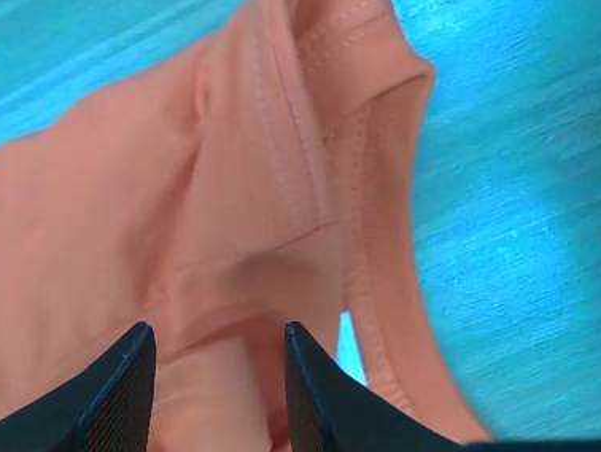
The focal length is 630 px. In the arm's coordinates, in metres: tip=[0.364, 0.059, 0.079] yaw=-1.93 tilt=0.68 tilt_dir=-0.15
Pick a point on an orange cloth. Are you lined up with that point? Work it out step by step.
Orange cloth: at (217, 199)
Going straight down, the gripper lands at: (239, 298)
Error right in the picture ≈ -0.006 m
Error up in the picture ≈ 0.029 m
Picture right, in the arm's axes = (cos(yaw), sin(yaw)) = (cos(-1.93), sin(-1.93)) = (-0.352, -0.936)
Picture up, in the arm's axes = (-sin(yaw), cos(yaw)) = (0.936, -0.352)
Move = error right · picture right + error up · picture up = -0.006 · (-0.352, -0.936) + 0.029 · (0.936, -0.352) = (0.029, -0.005) m
Goal = tip + move = (0.364, 0.059) + (0.029, -0.005) = (0.393, 0.054) m
Distance to move = √(0.029² + (-0.005)²) = 0.029 m
Lined up (within 0.02 m)? 0.029 ≥ 0.02, so no
